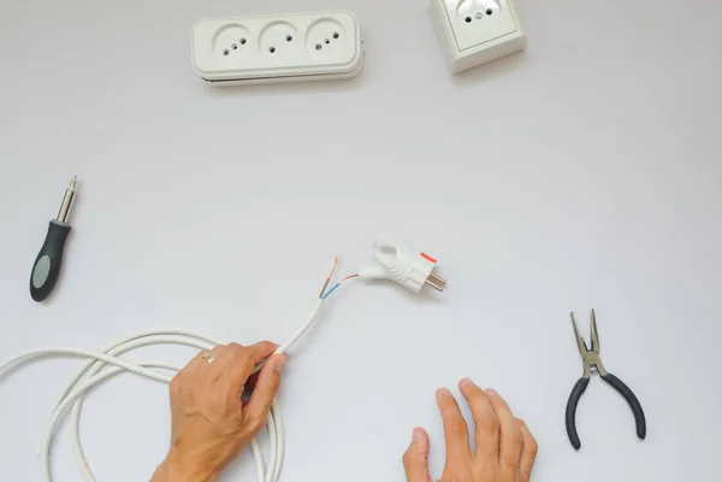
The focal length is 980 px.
Seen from the camera, the pliers near (607, 376) lies at a depth of 0.907 m.
Seen from the camera, the screwdriver lies at a depth of 0.954 m.
The longest side of the pliers near (607, 376) is approximately 0.131 m.
As the crow flies, the screwdriver near (52, 250) to the pliers near (607, 376) is 0.546 m.
The length of the screwdriver is about 0.127 m.
